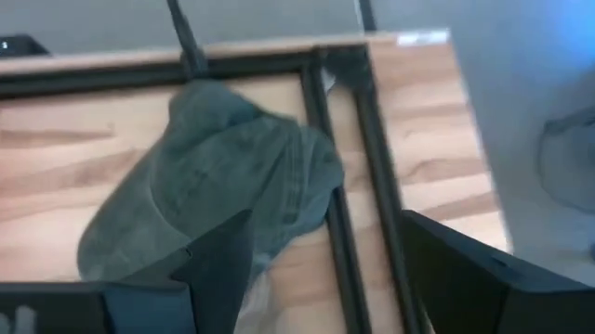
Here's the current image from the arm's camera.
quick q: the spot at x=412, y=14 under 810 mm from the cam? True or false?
false
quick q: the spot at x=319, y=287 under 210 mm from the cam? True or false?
false
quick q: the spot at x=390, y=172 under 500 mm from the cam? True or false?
true
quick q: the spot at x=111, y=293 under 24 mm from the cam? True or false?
false
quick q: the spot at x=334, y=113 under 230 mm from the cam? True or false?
false
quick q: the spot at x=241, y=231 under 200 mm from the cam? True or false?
true
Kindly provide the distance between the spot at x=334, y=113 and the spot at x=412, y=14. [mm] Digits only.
1123
